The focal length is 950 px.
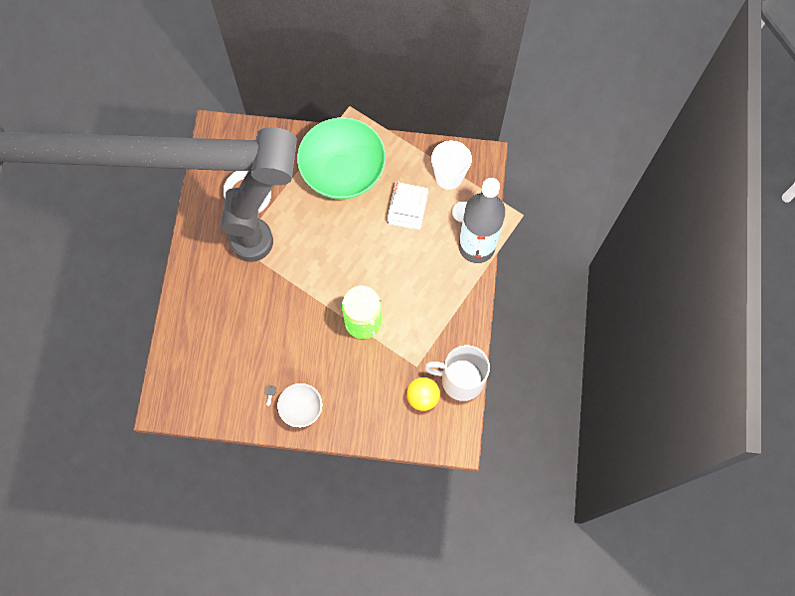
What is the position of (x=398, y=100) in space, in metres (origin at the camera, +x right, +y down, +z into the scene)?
(0.004, -0.505, 2.428)

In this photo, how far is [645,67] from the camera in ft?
9.532

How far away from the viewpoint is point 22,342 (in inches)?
103.82

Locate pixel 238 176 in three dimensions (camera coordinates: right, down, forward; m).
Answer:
(-0.331, -0.254, 1.982)

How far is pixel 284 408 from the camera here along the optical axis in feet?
6.042

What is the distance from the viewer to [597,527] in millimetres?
2491

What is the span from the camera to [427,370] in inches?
71.63

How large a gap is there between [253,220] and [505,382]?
1.069 meters

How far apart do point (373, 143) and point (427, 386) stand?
53.6 centimetres

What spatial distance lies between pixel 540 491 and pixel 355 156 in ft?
3.502

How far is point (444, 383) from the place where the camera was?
72.04 inches

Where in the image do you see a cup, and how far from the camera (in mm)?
[450, 163], 1999 mm

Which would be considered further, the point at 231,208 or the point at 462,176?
the point at 462,176

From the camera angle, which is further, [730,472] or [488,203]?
[730,472]

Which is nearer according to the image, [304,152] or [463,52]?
[304,152]

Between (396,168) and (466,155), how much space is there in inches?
6.34

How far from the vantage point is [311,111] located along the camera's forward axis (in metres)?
2.538

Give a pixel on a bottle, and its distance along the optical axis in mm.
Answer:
(482, 223), 1756 mm

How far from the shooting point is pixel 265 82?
2.420 metres
